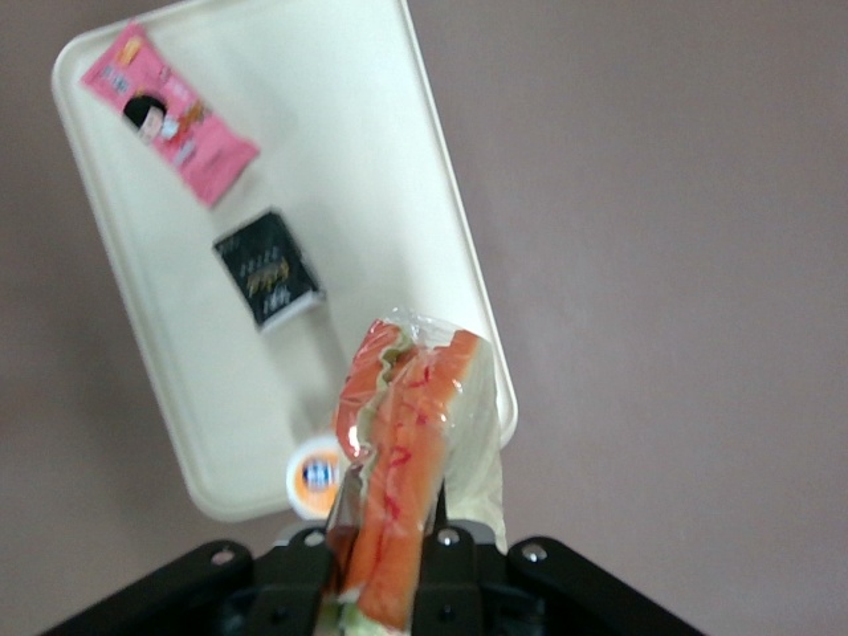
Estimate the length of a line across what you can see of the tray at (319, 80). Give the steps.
Physical span ≈ 27.0 cm
Opposite edges: (120, 289), (456, 189)
Apparent span = √((456 - 120)² + (289 - 189)²) = 351 px
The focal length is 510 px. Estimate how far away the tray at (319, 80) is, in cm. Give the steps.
Distance = focal length · physical span / apparent span = 510 · 27.0 / 351 = 39.2 cm
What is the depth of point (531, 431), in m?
0.399
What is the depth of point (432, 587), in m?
0.085
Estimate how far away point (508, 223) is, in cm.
38.3
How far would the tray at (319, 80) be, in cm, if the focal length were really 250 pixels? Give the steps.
Distance = focal length · physical span / apparent span = 250 · 27.0 / 351 = 19.2 cm
